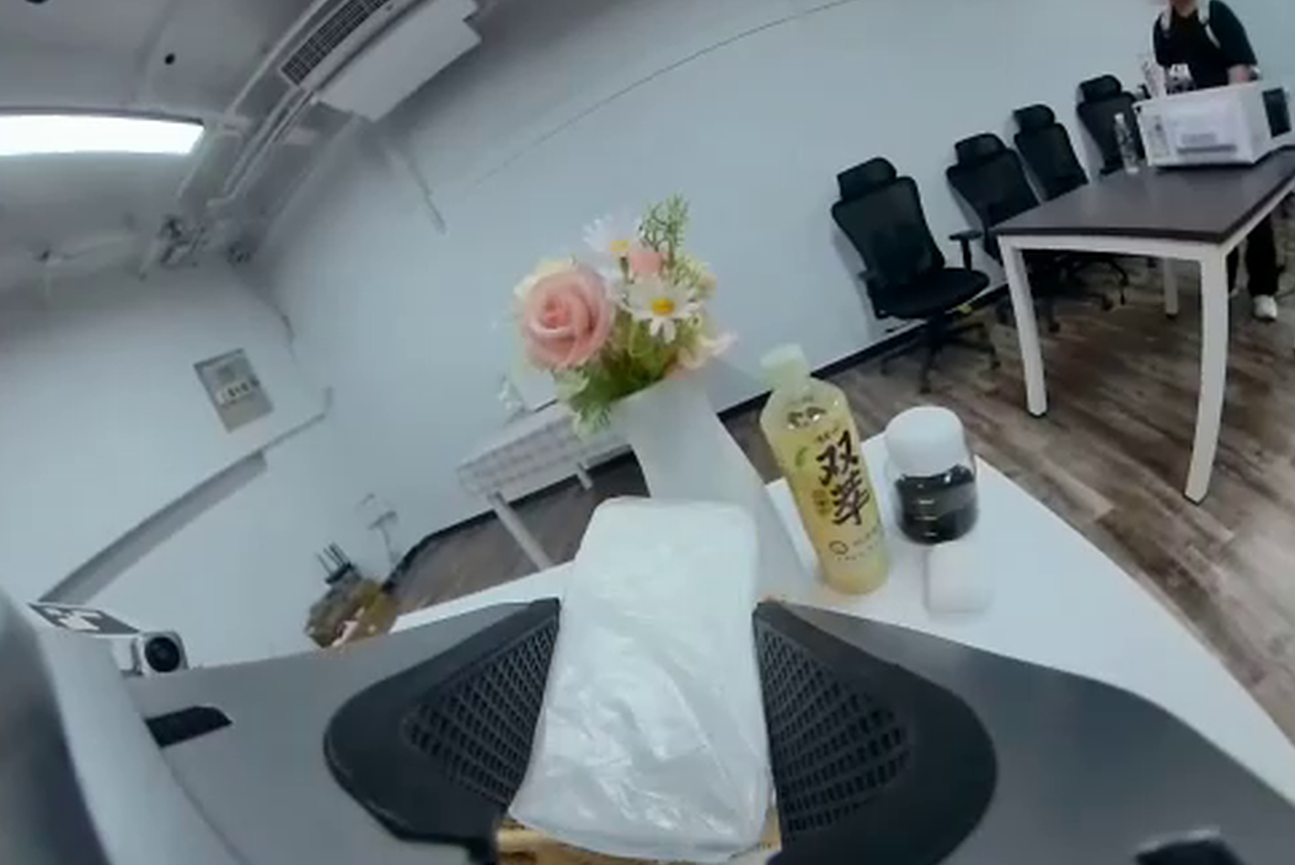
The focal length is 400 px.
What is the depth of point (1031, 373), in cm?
115.3
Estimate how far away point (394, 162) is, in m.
2.15
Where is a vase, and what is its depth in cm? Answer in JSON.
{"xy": [686, 451], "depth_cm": 26.5}
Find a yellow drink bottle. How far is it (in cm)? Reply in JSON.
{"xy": [809, 427], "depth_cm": 24.9}
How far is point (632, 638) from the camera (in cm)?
10.1
